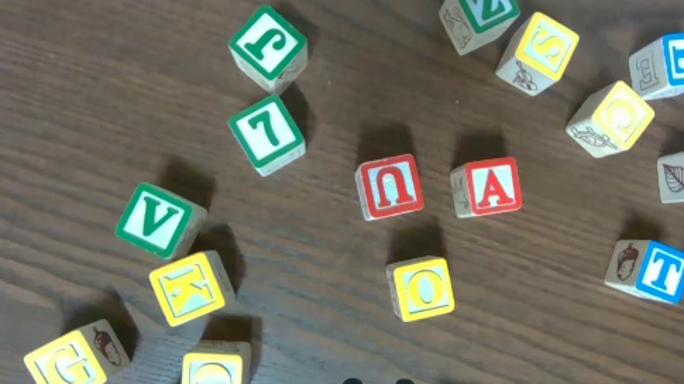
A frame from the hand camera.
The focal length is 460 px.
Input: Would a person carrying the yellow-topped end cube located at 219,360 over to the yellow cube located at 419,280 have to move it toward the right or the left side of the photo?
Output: Right
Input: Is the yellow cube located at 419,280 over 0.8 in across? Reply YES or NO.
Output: YES
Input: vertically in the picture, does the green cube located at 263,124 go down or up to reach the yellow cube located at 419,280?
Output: Down
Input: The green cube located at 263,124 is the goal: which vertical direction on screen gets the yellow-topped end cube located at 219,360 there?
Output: Up
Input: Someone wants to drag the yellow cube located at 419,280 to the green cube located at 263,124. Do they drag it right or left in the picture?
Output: Left
